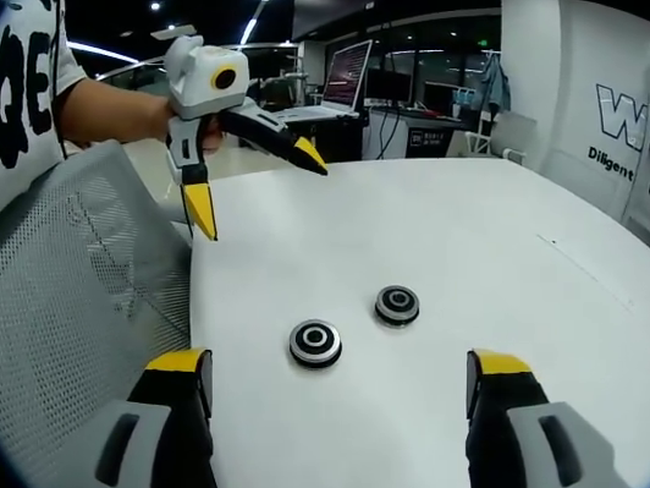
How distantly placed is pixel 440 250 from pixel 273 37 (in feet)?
18.62

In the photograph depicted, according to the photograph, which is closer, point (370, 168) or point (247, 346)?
point (247, 346)

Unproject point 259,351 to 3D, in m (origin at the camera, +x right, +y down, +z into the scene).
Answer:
(-0.057, 0.093, 0.206)

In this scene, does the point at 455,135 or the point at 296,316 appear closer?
the point at 296,316

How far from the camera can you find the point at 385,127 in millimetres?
2010

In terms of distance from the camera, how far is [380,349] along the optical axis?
0.21 meters

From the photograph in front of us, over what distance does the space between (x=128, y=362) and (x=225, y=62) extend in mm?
278

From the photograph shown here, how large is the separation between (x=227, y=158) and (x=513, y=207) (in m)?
3.29

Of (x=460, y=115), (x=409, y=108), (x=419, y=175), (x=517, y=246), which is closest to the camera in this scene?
(x=517, y=246)

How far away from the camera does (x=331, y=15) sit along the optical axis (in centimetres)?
53.8

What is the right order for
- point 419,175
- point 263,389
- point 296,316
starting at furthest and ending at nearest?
1. point 419,175
2. point 296,316
3. point 263,389

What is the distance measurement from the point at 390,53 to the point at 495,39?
1897 mm

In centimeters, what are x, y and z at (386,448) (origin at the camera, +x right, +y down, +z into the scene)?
(4.1, 14.2, 13.5)

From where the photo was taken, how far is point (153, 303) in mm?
217

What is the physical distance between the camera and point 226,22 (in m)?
3.08

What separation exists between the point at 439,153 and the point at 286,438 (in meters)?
2.43

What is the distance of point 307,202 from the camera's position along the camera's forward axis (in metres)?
0.45

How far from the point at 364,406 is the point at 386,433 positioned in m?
0.03

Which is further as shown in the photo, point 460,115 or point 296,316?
point 460,115

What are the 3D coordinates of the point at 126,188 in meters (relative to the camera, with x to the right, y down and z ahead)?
(-0.233, -0.061, 0.233)

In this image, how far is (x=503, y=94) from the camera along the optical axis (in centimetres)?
163.1

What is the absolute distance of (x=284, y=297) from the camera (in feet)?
0.85

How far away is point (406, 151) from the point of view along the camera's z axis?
199.2 cm
